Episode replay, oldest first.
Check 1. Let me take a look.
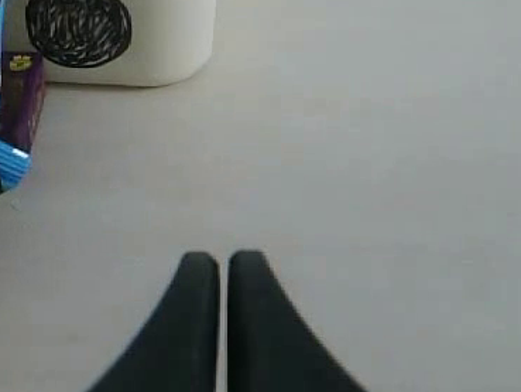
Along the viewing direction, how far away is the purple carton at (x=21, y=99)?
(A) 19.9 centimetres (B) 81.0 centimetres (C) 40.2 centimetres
(C)
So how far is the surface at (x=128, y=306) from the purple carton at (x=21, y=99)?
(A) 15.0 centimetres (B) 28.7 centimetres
(A)
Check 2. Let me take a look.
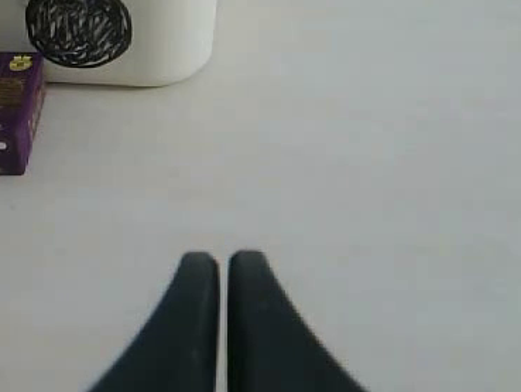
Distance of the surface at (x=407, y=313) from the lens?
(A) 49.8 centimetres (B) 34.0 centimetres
(B)
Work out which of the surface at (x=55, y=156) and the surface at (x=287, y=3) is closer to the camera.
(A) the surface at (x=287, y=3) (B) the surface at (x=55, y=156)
(B)
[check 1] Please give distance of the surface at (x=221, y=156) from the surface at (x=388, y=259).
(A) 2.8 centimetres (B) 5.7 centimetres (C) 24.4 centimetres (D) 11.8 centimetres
(D)
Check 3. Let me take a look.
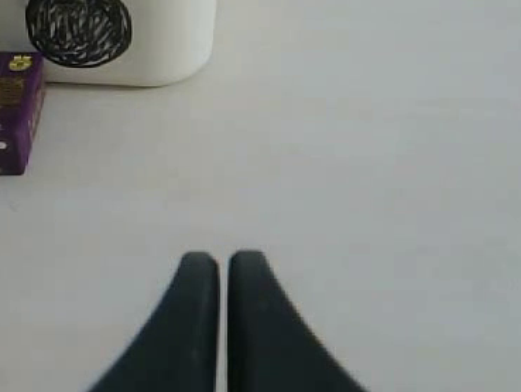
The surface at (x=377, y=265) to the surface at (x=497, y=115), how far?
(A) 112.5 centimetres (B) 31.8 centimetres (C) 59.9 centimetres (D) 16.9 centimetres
(D)
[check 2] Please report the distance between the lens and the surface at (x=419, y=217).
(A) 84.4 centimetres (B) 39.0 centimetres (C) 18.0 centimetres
(B)
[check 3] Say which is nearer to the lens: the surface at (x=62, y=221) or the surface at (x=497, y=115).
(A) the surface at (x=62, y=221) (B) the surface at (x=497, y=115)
(A)
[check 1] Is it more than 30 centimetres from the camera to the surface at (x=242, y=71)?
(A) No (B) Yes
(B)
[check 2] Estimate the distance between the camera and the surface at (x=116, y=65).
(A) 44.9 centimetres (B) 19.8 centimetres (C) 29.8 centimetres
(A)
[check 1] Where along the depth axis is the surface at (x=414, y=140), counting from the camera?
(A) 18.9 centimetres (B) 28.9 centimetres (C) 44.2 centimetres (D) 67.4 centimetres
(C)
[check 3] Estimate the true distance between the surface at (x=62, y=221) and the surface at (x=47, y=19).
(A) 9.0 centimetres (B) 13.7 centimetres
(B)
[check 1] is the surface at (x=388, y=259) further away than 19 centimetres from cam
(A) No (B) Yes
(B)
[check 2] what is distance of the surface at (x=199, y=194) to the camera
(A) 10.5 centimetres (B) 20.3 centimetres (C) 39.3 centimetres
(C)
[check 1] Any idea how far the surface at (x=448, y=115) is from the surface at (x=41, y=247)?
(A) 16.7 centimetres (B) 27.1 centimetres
(B)
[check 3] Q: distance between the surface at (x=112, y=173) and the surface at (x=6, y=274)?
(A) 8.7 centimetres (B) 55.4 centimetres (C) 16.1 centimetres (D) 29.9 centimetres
(A)
